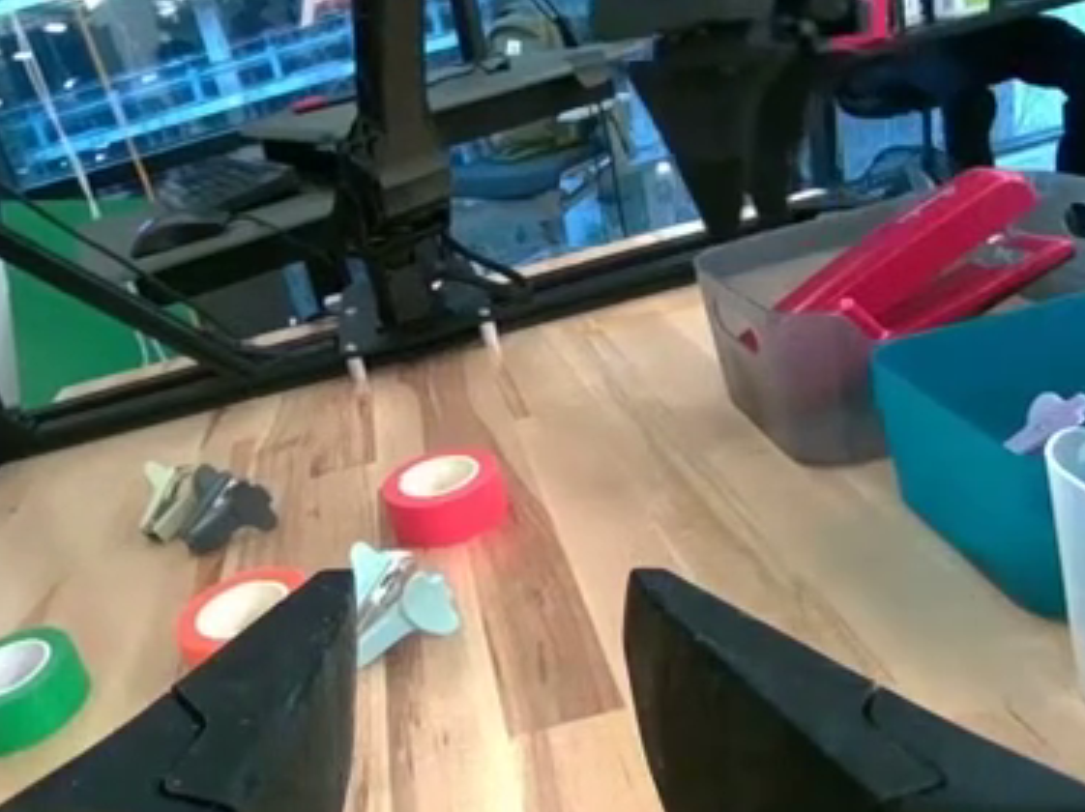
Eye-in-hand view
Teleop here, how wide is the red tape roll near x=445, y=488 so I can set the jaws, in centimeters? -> 6.3 cm
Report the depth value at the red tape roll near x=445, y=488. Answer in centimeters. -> 49.0 cm
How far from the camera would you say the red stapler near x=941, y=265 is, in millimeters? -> 477 mm
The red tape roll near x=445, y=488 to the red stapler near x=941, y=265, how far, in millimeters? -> 280 mm
